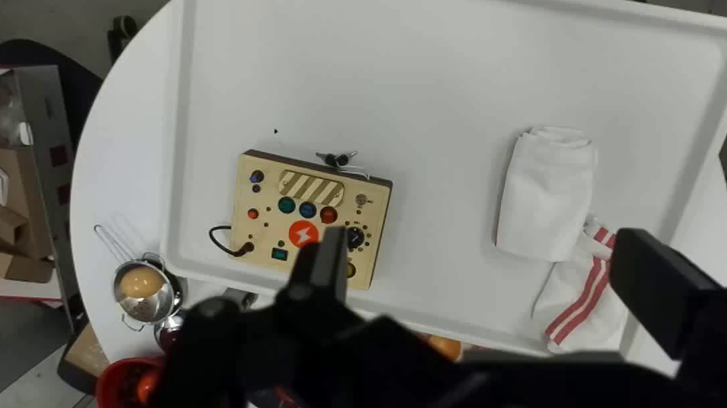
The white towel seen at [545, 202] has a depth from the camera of 22.7 inches.
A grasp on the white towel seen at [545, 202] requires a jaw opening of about 4.0 inches.
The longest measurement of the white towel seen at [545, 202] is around 6.3 inches.
